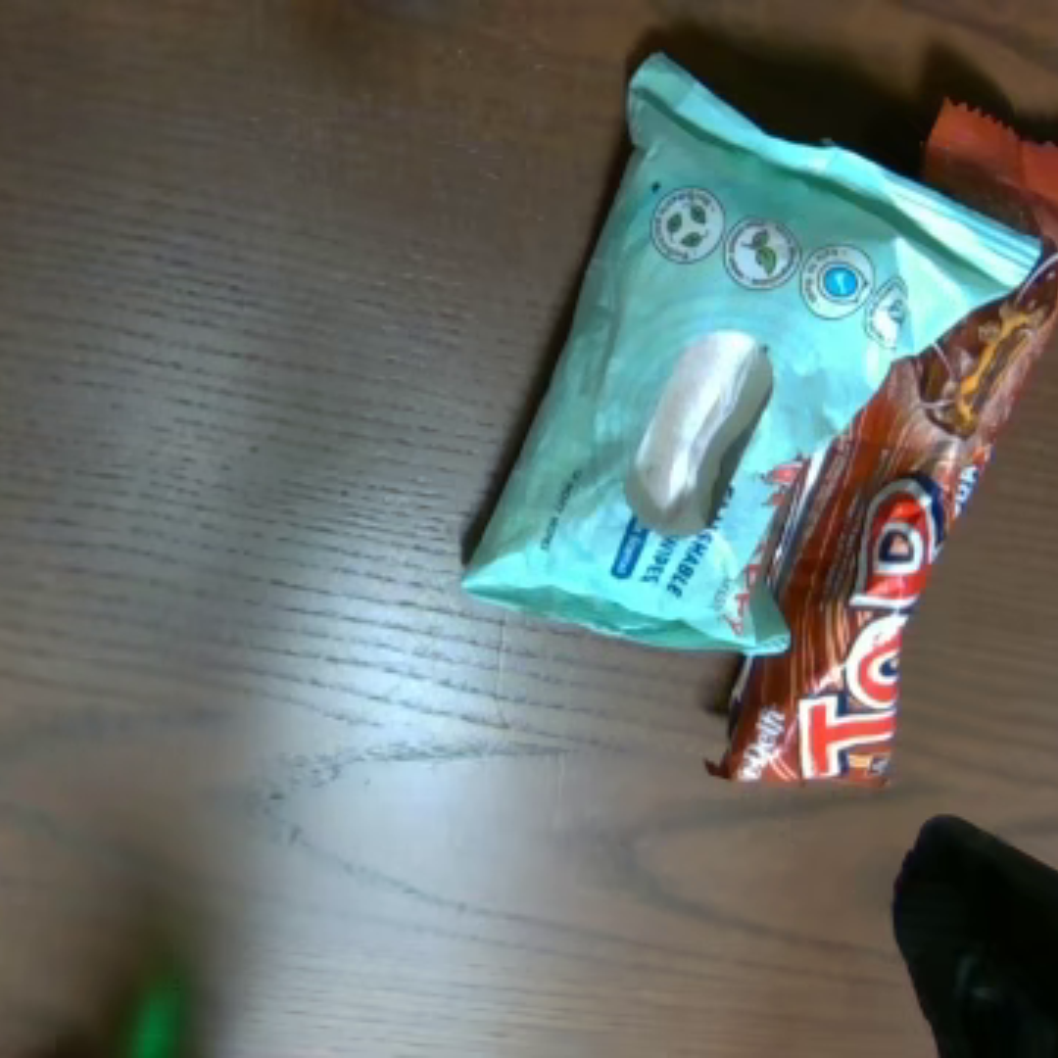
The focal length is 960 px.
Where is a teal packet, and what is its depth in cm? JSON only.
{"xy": [789, 265], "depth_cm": 17.9}
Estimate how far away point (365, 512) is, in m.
0.242
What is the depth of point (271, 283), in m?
0.215
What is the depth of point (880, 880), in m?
0.313
